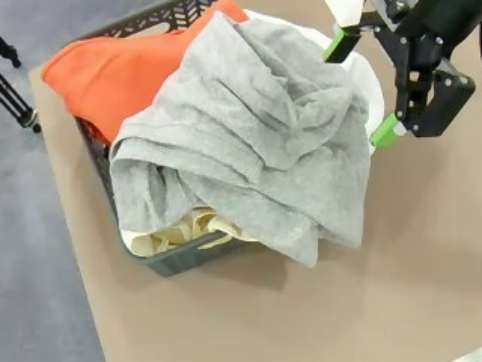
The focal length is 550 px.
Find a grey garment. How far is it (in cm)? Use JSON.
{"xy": [253, 133], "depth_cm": 47.3}
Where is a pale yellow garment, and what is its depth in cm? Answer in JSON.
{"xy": [201, 220], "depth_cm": 54.8}
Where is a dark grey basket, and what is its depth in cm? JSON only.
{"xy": [176, 12], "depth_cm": 64.9}
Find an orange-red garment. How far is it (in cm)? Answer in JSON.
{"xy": [106, 77], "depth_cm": 54.3}
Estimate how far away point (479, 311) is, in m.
0.606
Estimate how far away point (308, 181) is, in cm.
51.5
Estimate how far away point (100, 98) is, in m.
0.541
